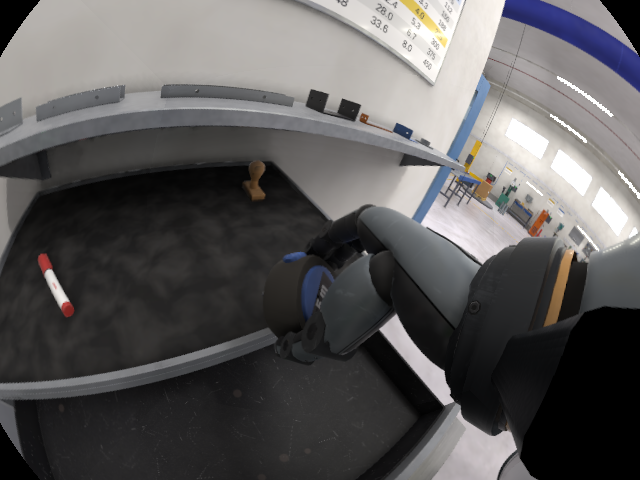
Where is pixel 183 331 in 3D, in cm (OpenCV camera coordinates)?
(-14.8, 9.9, 19.5)

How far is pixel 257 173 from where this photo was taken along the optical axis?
1.325ft

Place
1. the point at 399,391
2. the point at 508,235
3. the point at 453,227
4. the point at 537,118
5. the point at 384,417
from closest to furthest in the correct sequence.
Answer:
the point at 384,417 → the point at 399,391 → the point at 453,227 → the point at 508,235 → the point at 537,118

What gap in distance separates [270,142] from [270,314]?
540 mm

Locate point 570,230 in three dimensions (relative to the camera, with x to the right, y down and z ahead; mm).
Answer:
(12346, -468, 5854)

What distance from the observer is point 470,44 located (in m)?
0.629

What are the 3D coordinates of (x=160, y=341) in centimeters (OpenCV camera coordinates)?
(-16.8, 10.7, 17.5)

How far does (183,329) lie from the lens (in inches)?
7.75

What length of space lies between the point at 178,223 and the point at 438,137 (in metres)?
1.263

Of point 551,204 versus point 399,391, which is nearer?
point 399,391

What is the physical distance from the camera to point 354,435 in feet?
0.772

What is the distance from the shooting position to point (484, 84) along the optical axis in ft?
4.635

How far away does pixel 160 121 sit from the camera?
0.598 feet

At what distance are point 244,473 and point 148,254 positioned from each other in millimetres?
324

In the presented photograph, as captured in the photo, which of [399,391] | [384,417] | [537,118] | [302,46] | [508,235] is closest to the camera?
[384,417]

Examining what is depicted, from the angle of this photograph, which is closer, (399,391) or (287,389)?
(287,389)

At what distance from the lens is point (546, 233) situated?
704.5 cm

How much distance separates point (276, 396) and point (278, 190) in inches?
16.17

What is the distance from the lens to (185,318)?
20.7 centimetres

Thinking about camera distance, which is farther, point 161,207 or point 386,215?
point 161,207

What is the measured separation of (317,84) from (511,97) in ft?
45.287

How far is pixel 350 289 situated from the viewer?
0.088 metres

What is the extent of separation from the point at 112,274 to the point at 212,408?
0.224 metres
